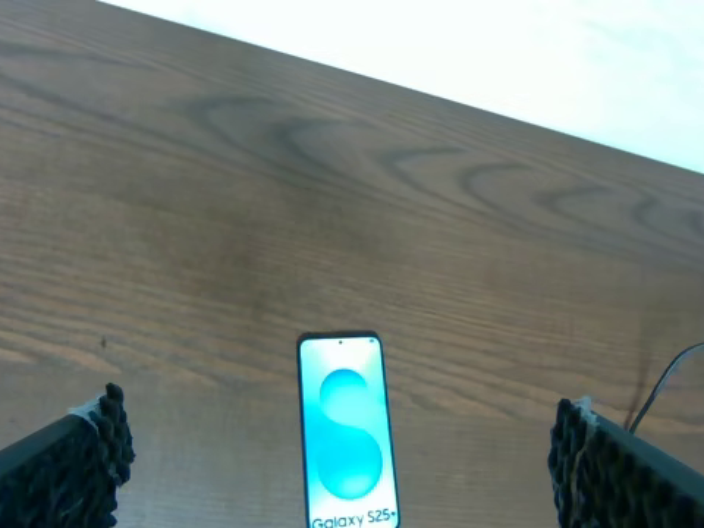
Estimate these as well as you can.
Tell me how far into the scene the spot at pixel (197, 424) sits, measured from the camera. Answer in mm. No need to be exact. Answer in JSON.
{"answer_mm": 365}
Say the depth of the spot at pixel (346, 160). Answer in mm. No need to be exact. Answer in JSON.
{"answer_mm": 487}
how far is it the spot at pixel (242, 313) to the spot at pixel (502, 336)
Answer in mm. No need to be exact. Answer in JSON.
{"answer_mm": 253}
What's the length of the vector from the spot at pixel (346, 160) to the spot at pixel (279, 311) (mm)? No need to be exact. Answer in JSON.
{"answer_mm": 174}
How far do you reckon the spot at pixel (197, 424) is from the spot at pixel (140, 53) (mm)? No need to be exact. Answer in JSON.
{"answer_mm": 353}
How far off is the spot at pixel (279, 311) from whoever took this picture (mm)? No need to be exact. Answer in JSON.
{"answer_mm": 415}
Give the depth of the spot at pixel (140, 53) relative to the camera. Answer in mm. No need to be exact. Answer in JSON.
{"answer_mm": 458}
